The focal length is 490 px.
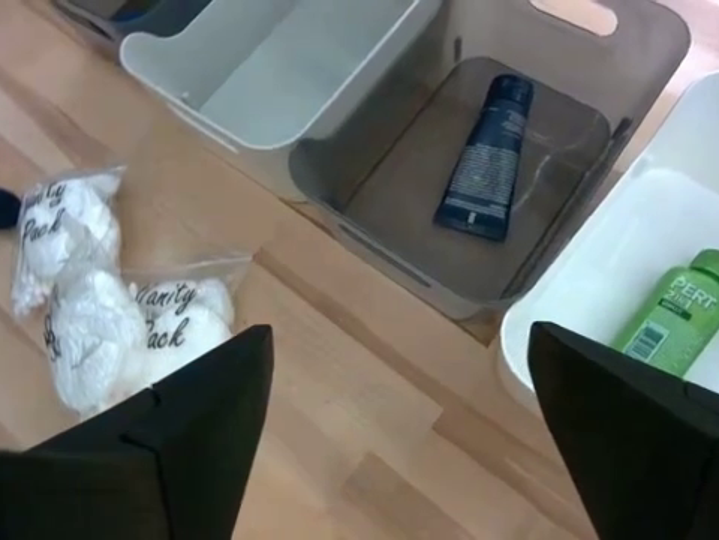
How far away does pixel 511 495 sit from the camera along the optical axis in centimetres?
26.0

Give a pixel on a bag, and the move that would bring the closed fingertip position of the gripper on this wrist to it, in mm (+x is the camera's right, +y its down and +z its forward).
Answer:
[137,318], offset (-135, 9, 162)

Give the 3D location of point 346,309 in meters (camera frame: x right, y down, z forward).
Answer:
(-0.008, 0.025, 0.306)

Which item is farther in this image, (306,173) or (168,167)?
(168,167)

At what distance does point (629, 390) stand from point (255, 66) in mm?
366

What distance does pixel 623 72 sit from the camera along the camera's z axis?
291 millimetres

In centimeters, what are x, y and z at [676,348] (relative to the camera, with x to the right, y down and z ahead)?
(16.1, 4.0, 24.4)

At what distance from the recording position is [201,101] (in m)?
0.36

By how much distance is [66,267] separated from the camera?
306 millimetres

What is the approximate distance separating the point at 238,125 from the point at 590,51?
0.795ft

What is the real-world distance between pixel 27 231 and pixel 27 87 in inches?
6.33

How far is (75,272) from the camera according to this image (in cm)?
27.1

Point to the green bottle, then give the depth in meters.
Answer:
(679,305), 0.251 meters

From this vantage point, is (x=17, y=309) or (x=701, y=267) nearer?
(x=701, y=267)

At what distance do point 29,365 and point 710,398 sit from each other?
36.8 centimetres

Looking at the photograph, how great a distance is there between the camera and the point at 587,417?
90mm

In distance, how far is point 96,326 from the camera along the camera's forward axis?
0.848ft

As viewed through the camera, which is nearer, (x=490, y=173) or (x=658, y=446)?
(x=658, y=446)

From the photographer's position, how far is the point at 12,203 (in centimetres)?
35.2
